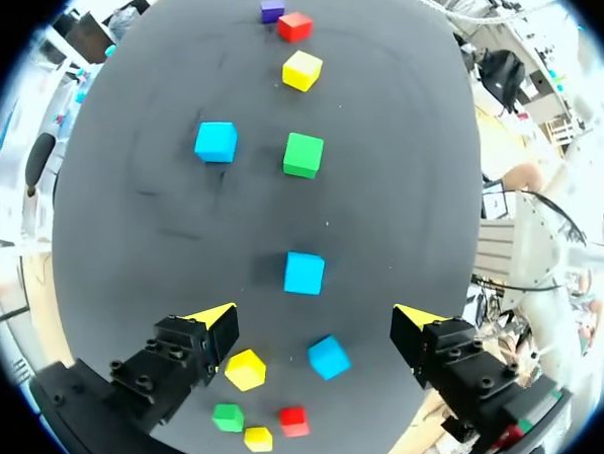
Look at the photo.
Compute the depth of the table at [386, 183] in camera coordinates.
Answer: Approximately 8.3 inches.
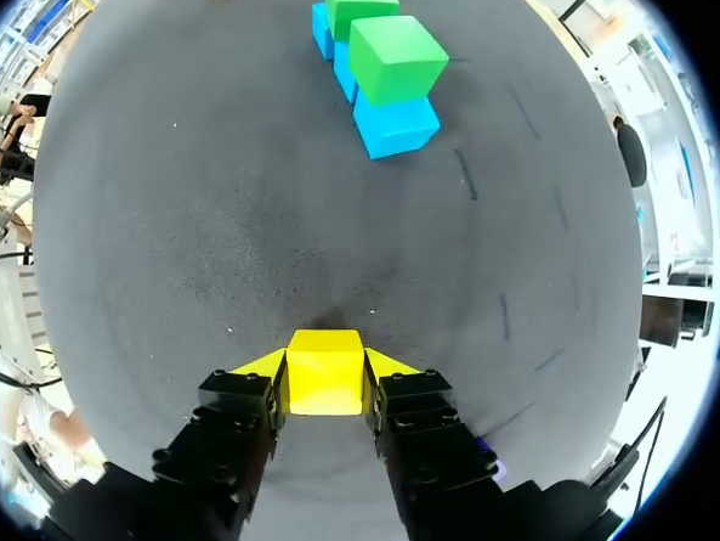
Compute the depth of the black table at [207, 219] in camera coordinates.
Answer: Approximately 4.6 inches.
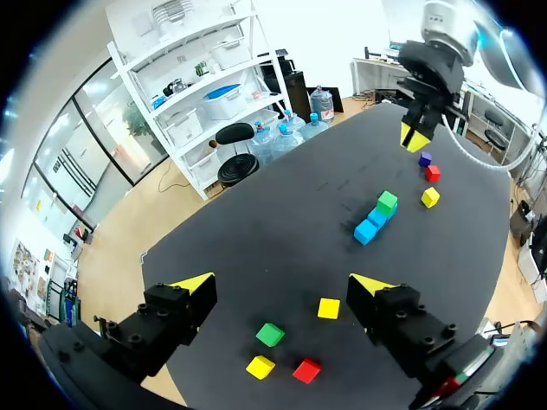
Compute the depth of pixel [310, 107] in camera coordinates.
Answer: Approximately 73.8 inches.
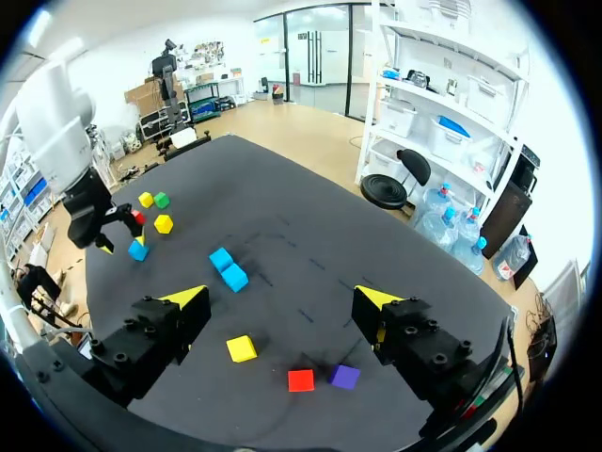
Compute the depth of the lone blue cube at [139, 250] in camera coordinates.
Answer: Approximately 13.0 inches.
